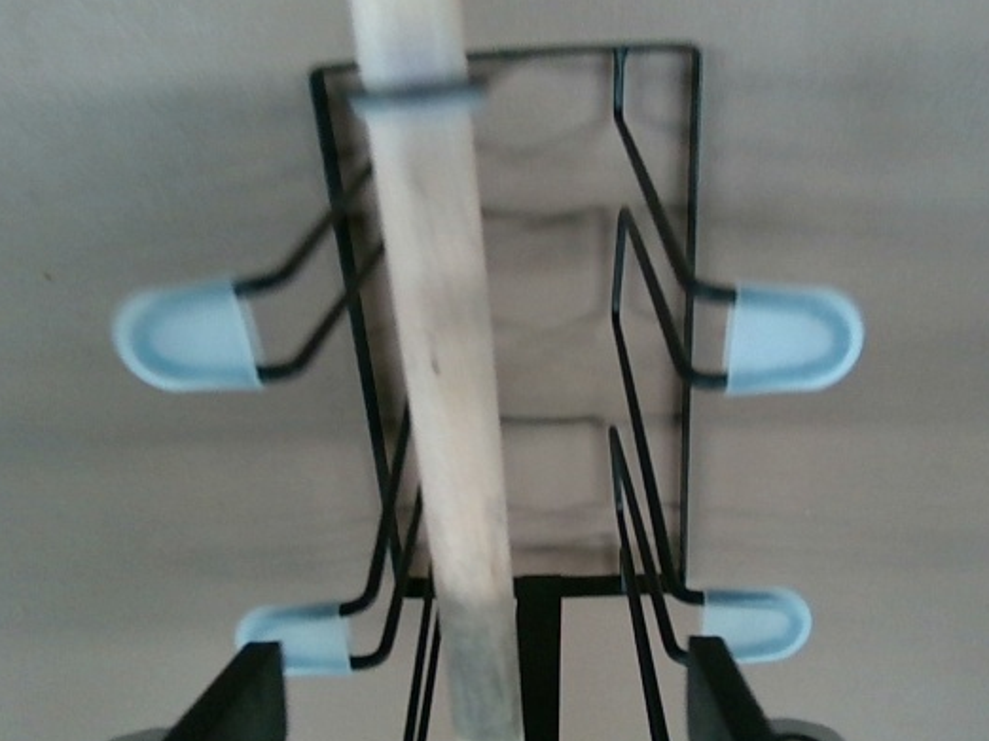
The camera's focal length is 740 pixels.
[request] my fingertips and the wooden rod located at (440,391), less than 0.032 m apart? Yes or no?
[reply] No.
